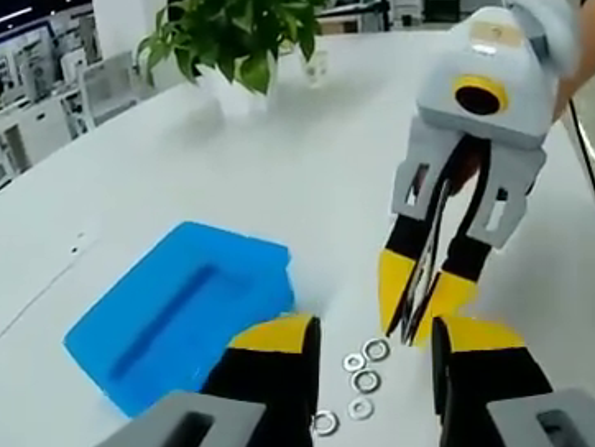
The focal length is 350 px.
How far does the camera sit from the spot at pixel (x=451, y=119)? -> 0.167 m
From where the camera sits, does the washers at (x=364, y=382) lie nearer than the potted plant at (x=235, y=20)? Return a boolean. -> True
Tell me the distance from the viewpoint to the container at (x=176, y=316). -> 0.290 m
Which is the closer of the two, the spot at pixel (x=306, y=179) or the spot at pixel (x=465, y=73)? -> The spot at pixel (x=465, y=73)
